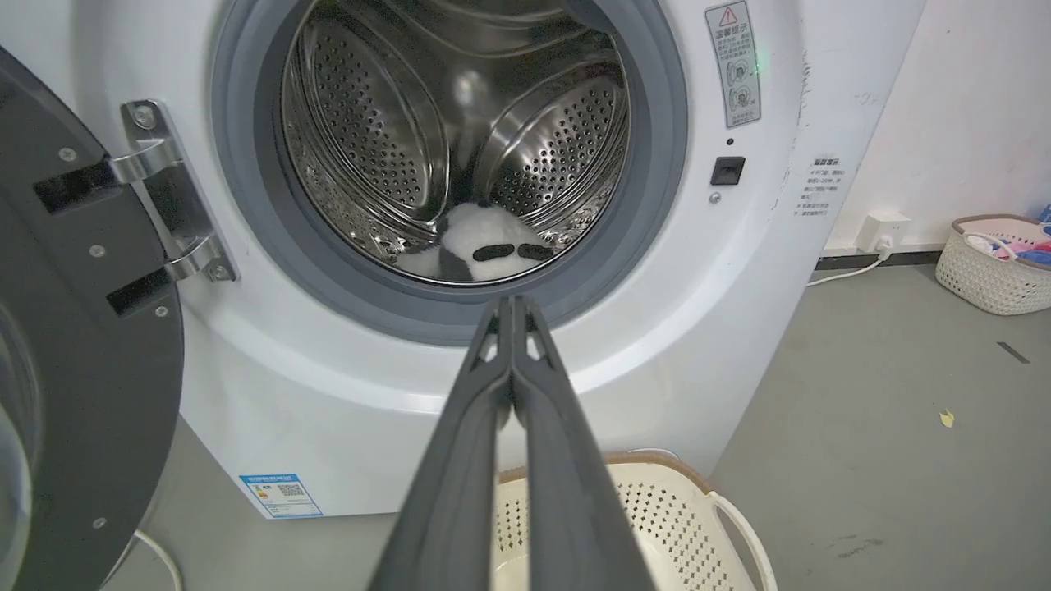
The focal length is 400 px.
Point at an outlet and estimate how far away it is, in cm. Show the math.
Location: (884, 224)
Edges: (873, 252), (890, 213)
Size in pixels = √((890 - 873)² + (252 - 213)²) = 43 px
True size ≈ 9.9 cm
Distance from the camera = focal length × true size / size in pixels = 400 × 9.9 / 43 = 92.1 cm
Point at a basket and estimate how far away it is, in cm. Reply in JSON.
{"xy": [669, 499], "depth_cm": 47.0}
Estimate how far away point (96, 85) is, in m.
0.238
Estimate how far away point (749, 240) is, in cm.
32.5
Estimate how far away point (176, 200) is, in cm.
28.6
